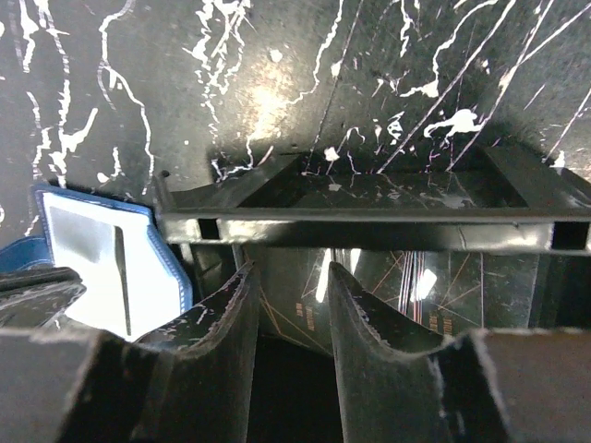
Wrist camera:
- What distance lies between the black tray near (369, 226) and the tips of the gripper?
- Estimated at 0.066 meters.
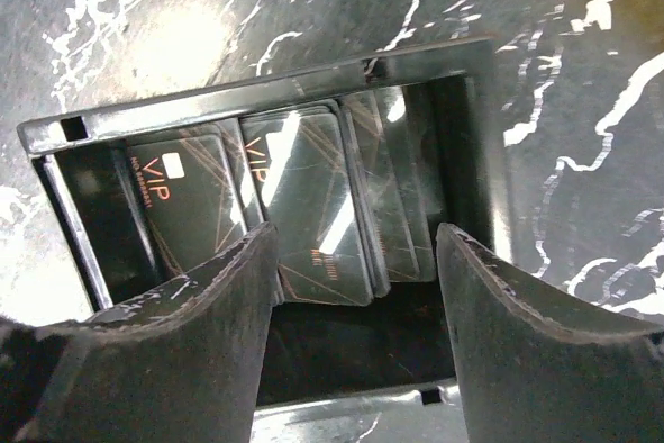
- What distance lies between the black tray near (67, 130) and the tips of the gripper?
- Estimated at 0.093 meters.
